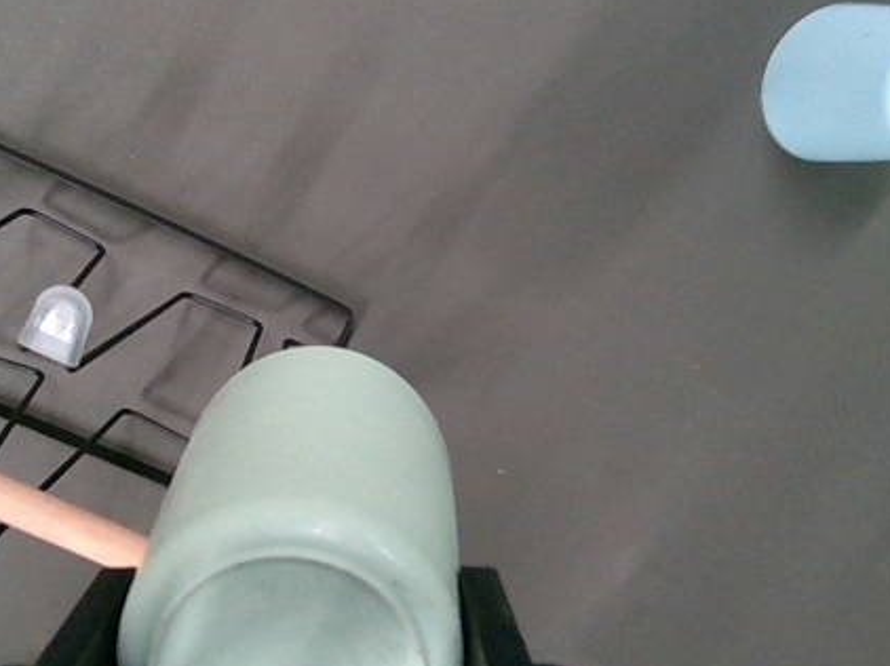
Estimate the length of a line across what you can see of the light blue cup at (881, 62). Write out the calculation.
Actual size ≈ 7.0 cm
Edges: (881, 5), (881, 161)
Apparent size = 161 − 5 = 156 px
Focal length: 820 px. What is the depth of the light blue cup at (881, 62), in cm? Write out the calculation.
Distance = focal length × actual size ÷ apparent size = 820 × 7.0 ÷ 156 = 36.8 cm
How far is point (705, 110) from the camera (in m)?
0.410
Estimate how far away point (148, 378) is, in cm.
43.6
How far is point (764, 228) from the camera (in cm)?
43.0
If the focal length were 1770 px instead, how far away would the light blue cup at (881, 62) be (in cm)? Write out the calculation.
Distance = focal length × actual size ÷ apparent size = 1770 × 7.0 ÷ 156 = 79.4 cm
